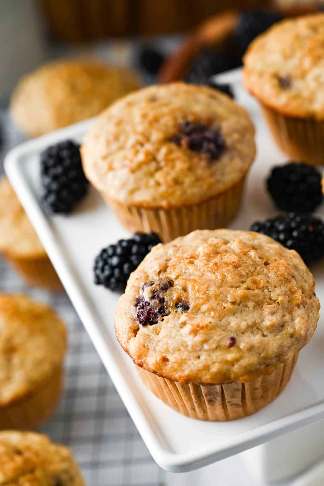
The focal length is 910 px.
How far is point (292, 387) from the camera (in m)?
0.32
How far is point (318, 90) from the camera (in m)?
0.37
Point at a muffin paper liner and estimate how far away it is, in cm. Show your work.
Location: (219, 394)
Edge pixels: (155, 395), (283, 388)
Span in pixels = √((283 − 155)² + (395 − 388)²) = 128 px
Actual span ≈ 4.4 cm
Distance = focal length × actual span ÷ span in pixels = 910 × 4.4 ÷ 128 = 31.3 cm
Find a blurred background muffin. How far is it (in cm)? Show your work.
Location: (67, 94)
Edge pixels: (10, 111), (133, 73)
Span in pixels = √((133 − 10)² + (111 − 73)²) = 129 px
Actual span ≈ 8.1 cm
Distance = focal length × actual span ÷ span in pixels = 910 × 8.1 ÷ 129 = 57.1 cm
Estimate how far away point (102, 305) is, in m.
0.35
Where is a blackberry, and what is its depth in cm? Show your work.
Location: (62, 177)
Edge pixels: (61, 142), (62, 212)
Span in pixels = √((62 − 61)² + (212 − 142)²) = 70 px
Actual span ≈ 3.0 cm
Distance = focal length × actual span ÷ span in pixels = 910 × 3.0 ÷ 70 = 39.0 cm
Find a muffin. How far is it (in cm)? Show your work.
Location: (218, 321)
Edge pixels: (136, 365), (308, 272)
Span in pixels = √((308 − 136)² + (365 − 272)²) = 196 px
Actual span ≈ 6.7 cm
Distance = focal length × actual span ÷ span in pixels = 910 × 6.7 ÷ 196 = 31.1 cm
